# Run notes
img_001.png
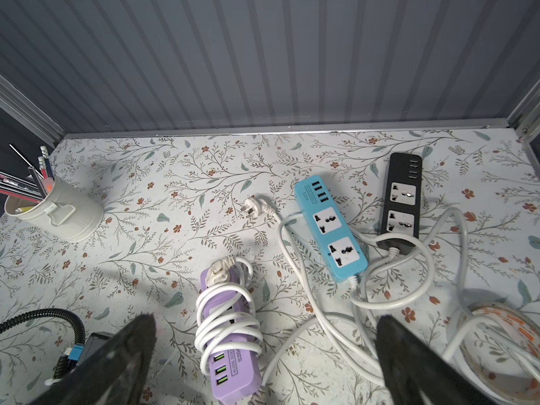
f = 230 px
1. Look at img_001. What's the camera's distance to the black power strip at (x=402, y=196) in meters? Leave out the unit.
0.357
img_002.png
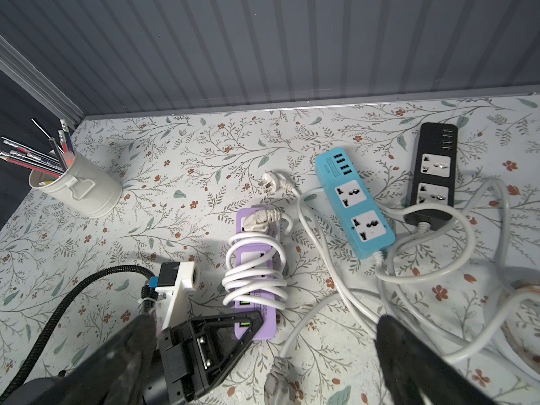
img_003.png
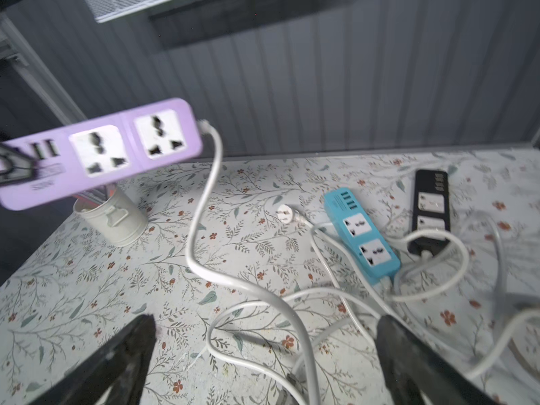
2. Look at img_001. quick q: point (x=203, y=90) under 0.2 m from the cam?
no
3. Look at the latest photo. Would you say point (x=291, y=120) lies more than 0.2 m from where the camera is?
yes
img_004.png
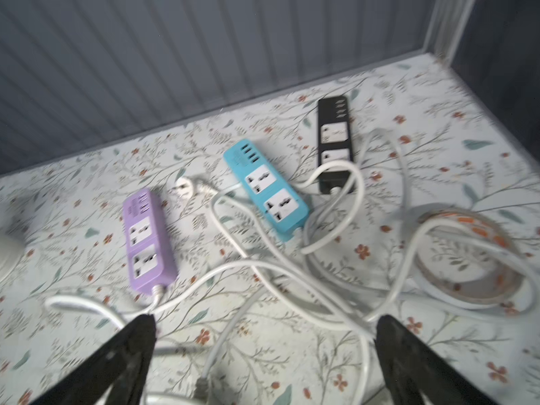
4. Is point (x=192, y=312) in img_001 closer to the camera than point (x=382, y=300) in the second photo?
no
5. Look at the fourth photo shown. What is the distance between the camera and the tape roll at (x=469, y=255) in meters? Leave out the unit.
0.243
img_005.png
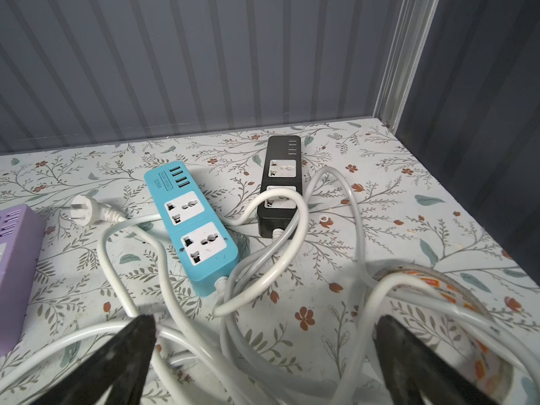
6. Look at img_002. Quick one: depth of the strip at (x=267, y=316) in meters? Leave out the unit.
0.261
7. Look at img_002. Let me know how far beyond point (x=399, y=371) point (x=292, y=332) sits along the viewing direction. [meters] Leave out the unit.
0.189
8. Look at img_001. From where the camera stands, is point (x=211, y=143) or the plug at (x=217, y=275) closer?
plug at (x=217, y=275)
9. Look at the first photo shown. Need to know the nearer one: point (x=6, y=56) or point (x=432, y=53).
point (x=432, y=53)
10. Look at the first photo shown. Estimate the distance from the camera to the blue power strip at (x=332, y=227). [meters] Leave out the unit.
0.346
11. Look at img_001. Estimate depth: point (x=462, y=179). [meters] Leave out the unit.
0.382
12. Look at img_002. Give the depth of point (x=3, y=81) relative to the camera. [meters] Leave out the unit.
0.580
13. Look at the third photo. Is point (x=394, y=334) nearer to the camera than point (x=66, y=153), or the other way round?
point (x=394, y=334)
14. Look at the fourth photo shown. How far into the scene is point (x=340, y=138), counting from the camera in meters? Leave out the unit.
0.326
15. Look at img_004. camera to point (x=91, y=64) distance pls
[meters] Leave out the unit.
0.425
